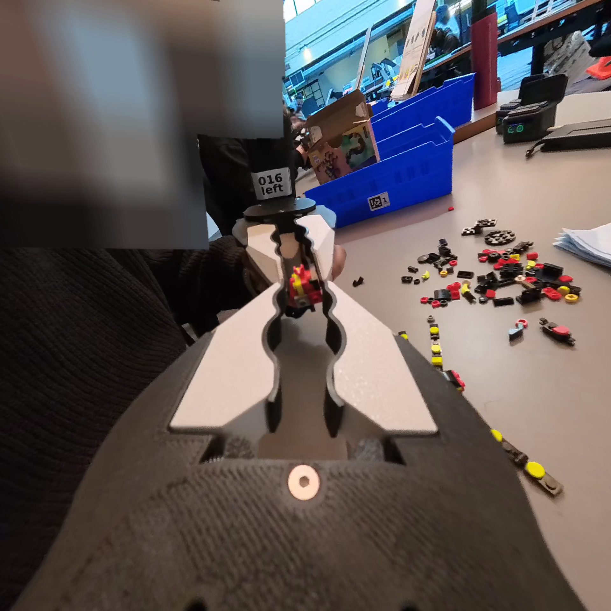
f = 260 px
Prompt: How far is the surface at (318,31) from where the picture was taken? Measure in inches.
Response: 186.0 inches

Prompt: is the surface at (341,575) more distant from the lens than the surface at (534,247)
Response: no

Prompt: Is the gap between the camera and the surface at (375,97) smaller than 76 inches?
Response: no

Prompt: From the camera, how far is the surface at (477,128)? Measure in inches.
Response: 27.5 inches

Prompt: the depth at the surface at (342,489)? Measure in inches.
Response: 1.9 inches

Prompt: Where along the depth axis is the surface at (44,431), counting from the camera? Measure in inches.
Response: 6.9 inches

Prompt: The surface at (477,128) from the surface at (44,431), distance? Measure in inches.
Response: 39.7 inches

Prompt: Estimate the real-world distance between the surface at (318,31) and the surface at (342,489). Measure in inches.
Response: 272.4 inches

